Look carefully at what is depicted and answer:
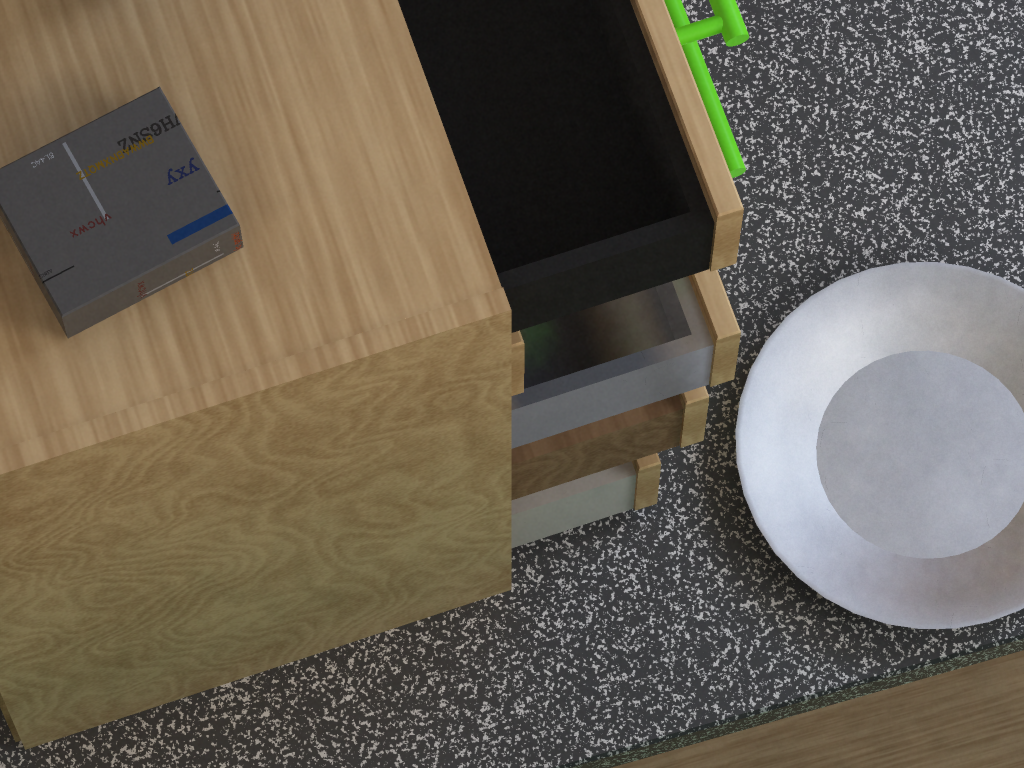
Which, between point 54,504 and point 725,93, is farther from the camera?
point 725,93

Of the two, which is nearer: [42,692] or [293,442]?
[293,442]

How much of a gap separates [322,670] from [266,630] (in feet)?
0.249

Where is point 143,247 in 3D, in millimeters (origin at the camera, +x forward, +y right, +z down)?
(1841, -152, -56)

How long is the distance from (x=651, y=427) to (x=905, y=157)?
0.908 ft

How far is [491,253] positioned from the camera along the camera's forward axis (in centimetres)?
195.6

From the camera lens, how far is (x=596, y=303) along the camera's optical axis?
1949 millimetres

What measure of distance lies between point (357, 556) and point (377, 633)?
14.6 cm

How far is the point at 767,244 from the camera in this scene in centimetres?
232.8

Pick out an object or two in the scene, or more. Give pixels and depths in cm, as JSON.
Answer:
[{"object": "box", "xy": [115, 212], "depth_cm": 184.6}]

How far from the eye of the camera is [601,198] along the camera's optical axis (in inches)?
77.33

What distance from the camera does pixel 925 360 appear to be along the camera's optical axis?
7.556ft

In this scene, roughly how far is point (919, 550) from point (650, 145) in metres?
0.397

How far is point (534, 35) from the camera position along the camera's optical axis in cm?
198.9

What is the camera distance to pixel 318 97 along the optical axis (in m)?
1.893

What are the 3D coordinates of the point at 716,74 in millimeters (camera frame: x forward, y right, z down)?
(2358, 108, -164)

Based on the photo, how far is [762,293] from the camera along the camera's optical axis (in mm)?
2319

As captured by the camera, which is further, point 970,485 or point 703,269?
point 970,485
